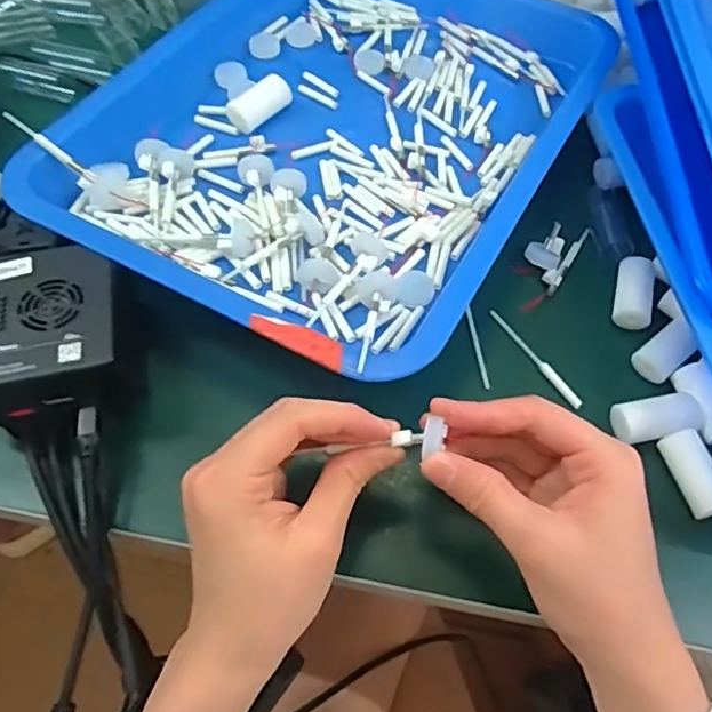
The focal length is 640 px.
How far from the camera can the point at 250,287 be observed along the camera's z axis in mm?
355

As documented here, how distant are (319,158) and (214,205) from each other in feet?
0.234

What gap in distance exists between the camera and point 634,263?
364mm

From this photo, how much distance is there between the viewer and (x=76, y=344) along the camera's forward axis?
31.1 cm

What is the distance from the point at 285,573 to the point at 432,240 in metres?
0.200

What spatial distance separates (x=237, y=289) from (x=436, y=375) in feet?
0.383

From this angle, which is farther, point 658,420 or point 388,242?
point 388,242

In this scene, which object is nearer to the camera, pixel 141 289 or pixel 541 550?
pixel 541 550

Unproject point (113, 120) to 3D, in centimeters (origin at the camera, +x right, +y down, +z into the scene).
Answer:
(-14.7, -14.4, 40.6)

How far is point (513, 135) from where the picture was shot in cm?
40.8

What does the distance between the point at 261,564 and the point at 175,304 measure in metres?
0.162

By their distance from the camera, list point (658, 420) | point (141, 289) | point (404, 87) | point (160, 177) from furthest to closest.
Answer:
point (404, 87), point (160, 177), point (141, 289), point (658, 420)

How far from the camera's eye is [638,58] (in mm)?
371

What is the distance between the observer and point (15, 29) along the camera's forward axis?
512mm

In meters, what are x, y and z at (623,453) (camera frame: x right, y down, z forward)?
(0.109, 0.039, 0.253)

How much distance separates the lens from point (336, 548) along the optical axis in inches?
10.45

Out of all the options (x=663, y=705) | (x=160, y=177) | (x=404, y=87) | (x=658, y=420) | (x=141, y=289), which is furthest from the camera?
(x=404, y=87)

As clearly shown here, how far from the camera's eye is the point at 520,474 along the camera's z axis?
29.1 cm

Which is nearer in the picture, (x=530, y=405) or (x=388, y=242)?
(x=530, y=405)

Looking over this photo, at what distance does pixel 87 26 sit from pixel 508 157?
1.223 feet

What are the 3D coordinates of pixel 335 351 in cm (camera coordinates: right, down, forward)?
(-0.9, -0.2, 30.1)

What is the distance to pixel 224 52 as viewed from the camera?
45.0cm
